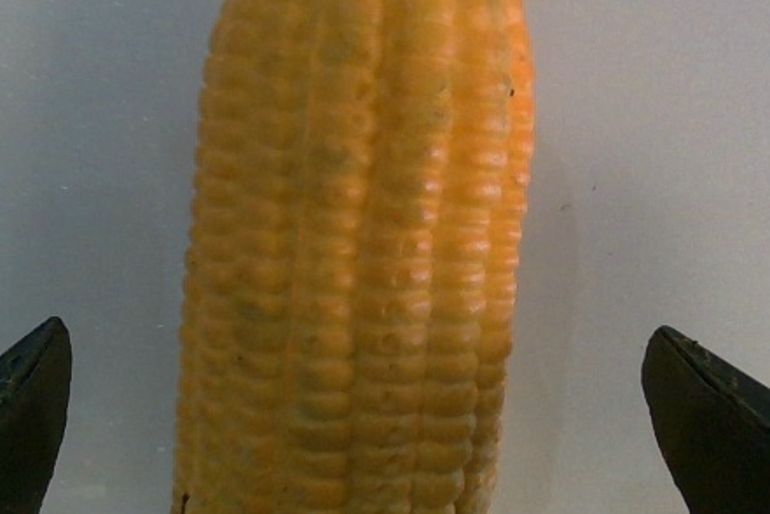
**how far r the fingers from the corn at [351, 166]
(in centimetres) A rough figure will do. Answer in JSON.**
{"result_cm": 3}

